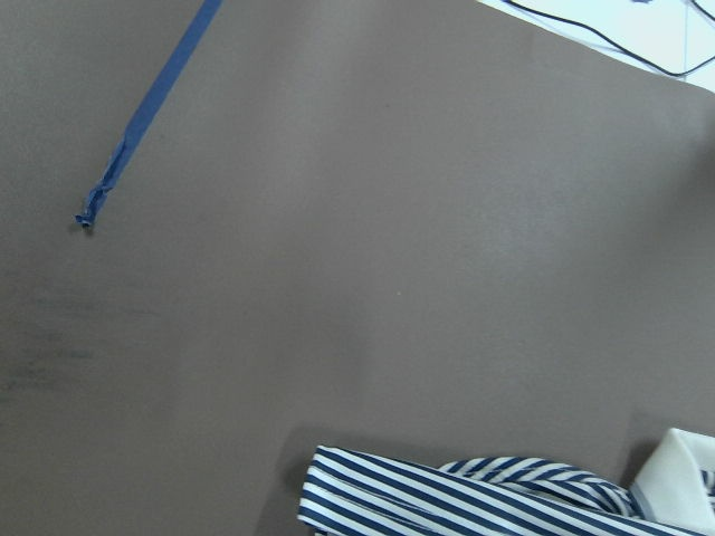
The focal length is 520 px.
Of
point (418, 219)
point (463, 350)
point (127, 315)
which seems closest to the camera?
point (127, 315)

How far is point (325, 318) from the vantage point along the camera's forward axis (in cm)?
26.0

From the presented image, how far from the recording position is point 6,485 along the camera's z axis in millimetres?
208

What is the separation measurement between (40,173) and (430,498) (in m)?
0.242

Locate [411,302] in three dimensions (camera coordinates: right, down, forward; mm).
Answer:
(28, 16, 273)

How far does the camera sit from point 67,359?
0.754 feet

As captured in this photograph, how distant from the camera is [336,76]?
1.040ft

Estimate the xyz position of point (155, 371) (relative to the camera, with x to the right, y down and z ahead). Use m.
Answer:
(-0.092, 0.045, 0.235)

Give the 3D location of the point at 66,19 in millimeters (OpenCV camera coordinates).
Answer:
(-165, -143, 293)

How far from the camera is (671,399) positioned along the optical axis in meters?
0.284

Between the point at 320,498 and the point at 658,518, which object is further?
the point at 658,518

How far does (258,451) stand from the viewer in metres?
0.232

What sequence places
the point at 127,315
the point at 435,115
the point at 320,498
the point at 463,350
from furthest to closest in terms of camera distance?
the point at 435,115 > the point at 463,350 > the point at 127,315 > the point at 320,498

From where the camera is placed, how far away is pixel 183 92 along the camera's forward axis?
0.955 ft

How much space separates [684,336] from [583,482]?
116 mm

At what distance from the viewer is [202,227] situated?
26.5 centimetres

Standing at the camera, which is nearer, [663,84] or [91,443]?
[91,443]

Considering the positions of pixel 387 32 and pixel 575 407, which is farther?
pixel 387 32

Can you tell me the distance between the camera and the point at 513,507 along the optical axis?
0.228m

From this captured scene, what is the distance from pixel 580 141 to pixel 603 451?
19.3cm

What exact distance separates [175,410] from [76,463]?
0.044 meters

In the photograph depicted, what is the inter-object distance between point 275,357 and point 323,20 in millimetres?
218

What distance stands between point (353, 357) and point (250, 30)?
0.208 metres
